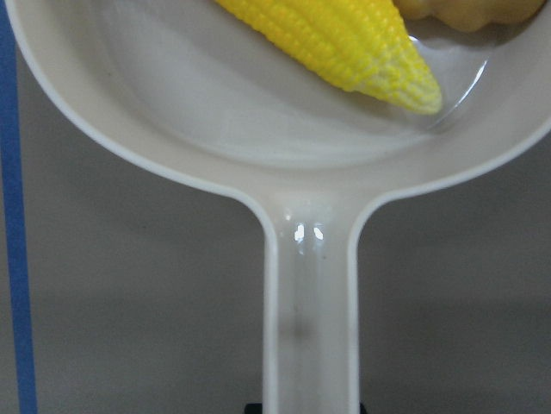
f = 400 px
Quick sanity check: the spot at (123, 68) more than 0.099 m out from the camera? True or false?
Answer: True
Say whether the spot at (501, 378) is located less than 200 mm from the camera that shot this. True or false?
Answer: False
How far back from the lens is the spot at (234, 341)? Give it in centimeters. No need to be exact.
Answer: About 23 cm
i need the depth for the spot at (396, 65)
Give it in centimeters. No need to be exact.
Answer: About 17 cm
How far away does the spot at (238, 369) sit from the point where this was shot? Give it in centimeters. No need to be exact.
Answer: About 23 cm
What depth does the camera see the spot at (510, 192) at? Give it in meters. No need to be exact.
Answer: About 0.22 m
